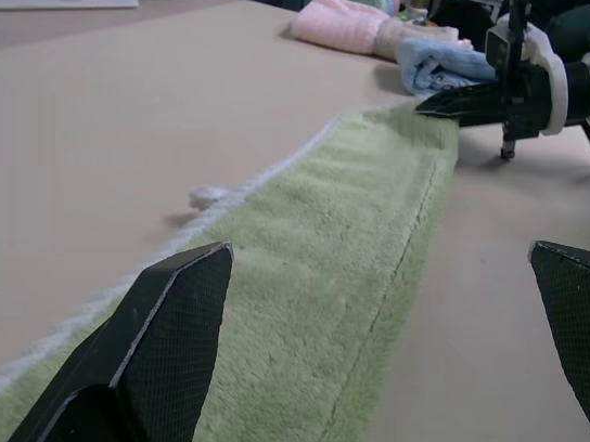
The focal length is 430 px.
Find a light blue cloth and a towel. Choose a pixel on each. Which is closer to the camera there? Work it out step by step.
Light blue cloth: pixel (434, 66), depth ≈ 49.3 cm
Towel: pixel (337, 23), depth ≈ 62.1 cm
Comparison: 49.3 < 62.1
Closer: light blue cloth
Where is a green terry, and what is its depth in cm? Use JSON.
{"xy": [331, 238], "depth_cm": 23.0}
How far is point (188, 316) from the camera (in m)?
0.076
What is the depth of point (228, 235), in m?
0.212
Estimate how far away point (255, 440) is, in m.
0.137
